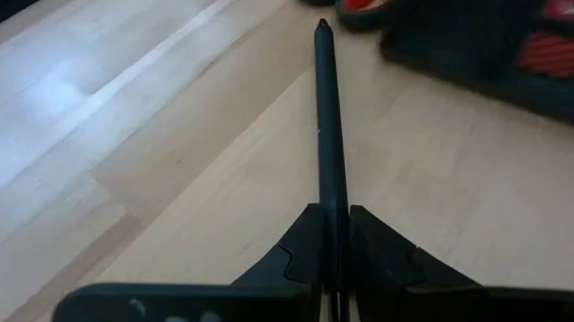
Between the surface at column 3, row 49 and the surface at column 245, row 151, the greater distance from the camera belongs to the surface at column 3, row 49.
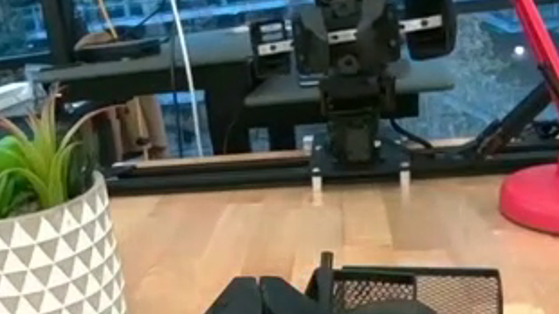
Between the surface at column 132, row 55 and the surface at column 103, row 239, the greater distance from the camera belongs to the surface at column 132, row 55.
